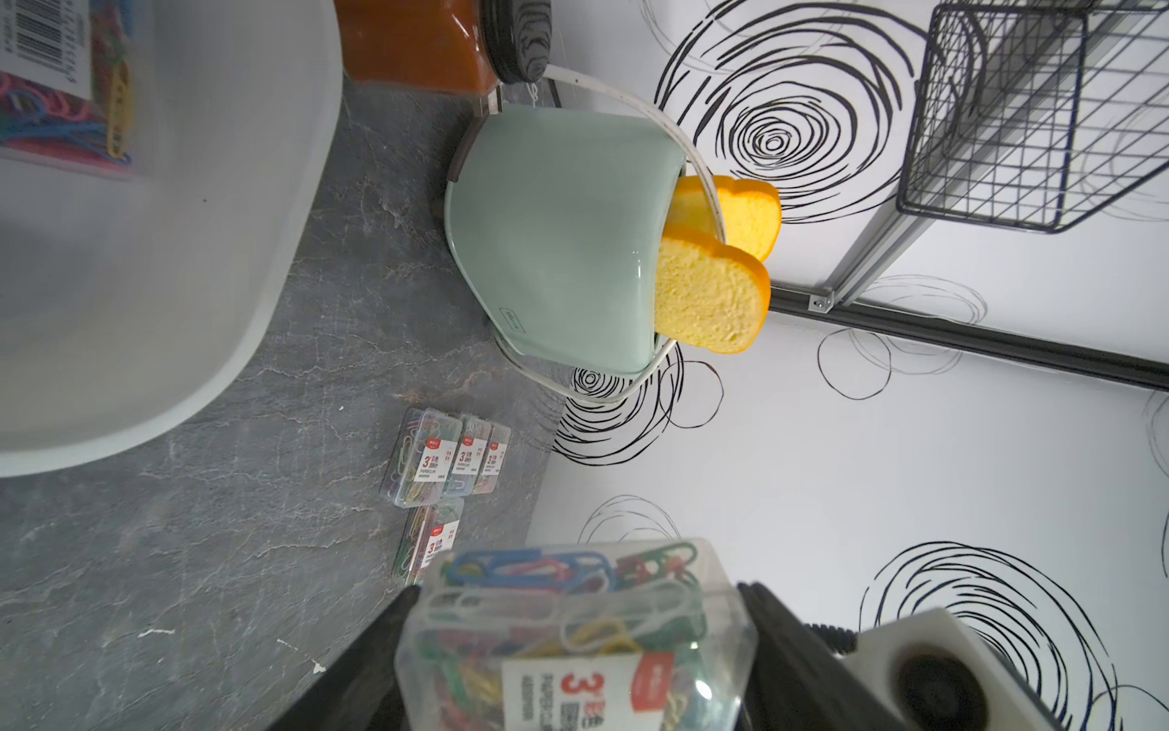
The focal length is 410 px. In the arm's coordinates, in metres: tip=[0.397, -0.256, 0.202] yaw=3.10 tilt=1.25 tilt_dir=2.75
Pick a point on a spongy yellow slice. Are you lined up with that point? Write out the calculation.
Spongy yellow slice: pixel (712, 300)
Going straight down, the gripper lands at: (55, 387)
Offset right in the picture ≈ 0.227 m
Offset up in the picture ≈ -0.075 m, ignoring height (the point only appears above the landing spot because of the viewpoint)
Picture right, in the arm's axes = (cos(yaw), sin(yaw)) = (cos(3.10), sin(3.10)) = (-0.999, 0.042)
Picture up, in the arm's axes = (-sin(yaw), cos(yaw)) = (-0.042, -0.999)
Move = offset right × picture right + offset up × picture up = 0.227 × (-0.999, 0.042) + (-0.075) × (-0.042, -0.999) = (-0.224, 0.084) m
Goal = tip + move = (0.397, -0.256) + (-0.224, 0.084) = (0.173, -0.172) m
Distance to move = √((-0.224)² + 0.084²) = 0.239 m
Lined up (within 0.02 m)? 0.239 ≥ 0.02, so no
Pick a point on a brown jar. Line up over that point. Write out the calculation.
Brown jar: pixel (456, 47)
Going straight down, the gripper lands at: (55, 387)
Offset right in the picture ≈ 0.157 m
Offset up in the picture ≈ 0.069 m
Picture right, in the arm's axes = (cos(yaw), sin(yaw)) = (cos(3.10), sin(3.10)) = (-0.999, 0.042)
Picture up, in the arm's axes = (-sin(yaw), cos(yaw)) = (-0.042, -0.999)
Move = offset right × picture right + offset up × picture up = 0.157 × (-0.999, 0.042) + 0.069 × (-0.042, -0.999) = (-0.160, -0.062) m
Goal = tip + move = (0.397, -0.256) + (-0.160, -0.062) = (0.237, -0.318) m
Distance to move = √((-0.160)² + (-0.062)²) = 0.172 m
Lined up already (within 0.02 m)? 0.172 ≥ 0.02, so no
